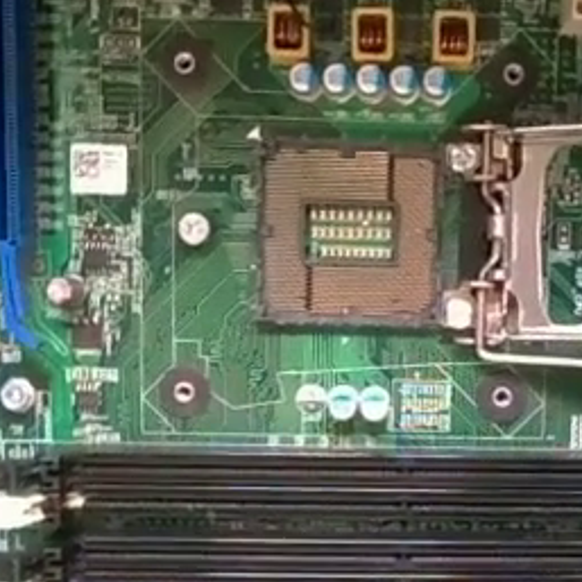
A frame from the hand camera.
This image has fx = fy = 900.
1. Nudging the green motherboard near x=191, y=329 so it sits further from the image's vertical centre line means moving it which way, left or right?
left
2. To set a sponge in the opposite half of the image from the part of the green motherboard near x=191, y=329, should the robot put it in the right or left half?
right
